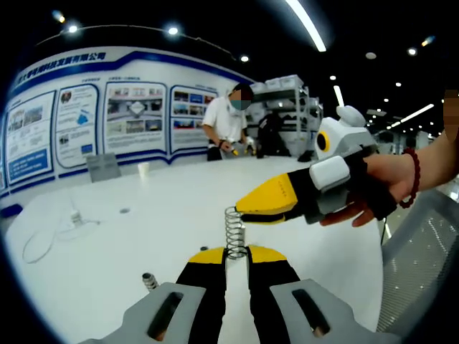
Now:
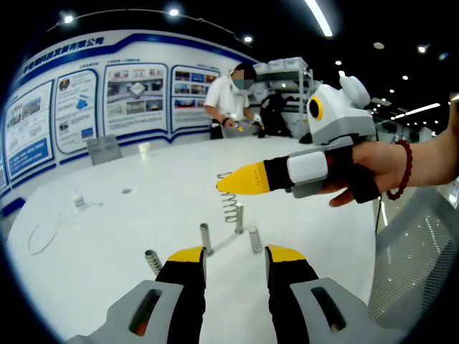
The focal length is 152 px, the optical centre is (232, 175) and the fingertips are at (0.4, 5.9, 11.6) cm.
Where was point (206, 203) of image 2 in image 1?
[207, 226]
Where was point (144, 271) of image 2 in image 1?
[142, 292]
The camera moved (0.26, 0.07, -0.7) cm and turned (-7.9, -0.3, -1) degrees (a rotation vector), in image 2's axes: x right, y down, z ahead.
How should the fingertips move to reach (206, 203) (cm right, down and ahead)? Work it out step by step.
Same point in image 1: (207, 226)
Lens distortion: small
Corrected for the turn = (207, 226) rotated by (7.9, 0.3, 1) degrees = (208, 203)
Disparity in x = 208 - 206 = 2 px, too small to triangulate
Depth ≈ 35.6 cm
Right of the camera = (x - centre x) · depth / focal length = (206 - 232) · 35.6 / 152 = -6.1 cm
Down from the camera = (y - centre y) · depth / focal length = (203 - 175) · 35.6 / 152 = 6.6 cm
Offset = (right, down, depth) - fingertips = (-6.1, 6.6, 35.6) - (0.4, 5.9, 11.6) = (-6.5, 0.7, 24.0) cm
Between the fingers? no
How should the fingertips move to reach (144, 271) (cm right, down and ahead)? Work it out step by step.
Same point in image 1: (142, 292)
Lens distortion: too large to triangulate
Depth ≈ 16.3 cm
Right of the camera ≈ -13.0 cm
Down from the camera ≈ 14.1 cm
Offset = (right, down, depth) - fingertips = (-13.0, 14.1, 16.3) - (0.4, 5.9, 11.6) = (-13.4, 8.2, 4.7) cm
Between the fingers? no
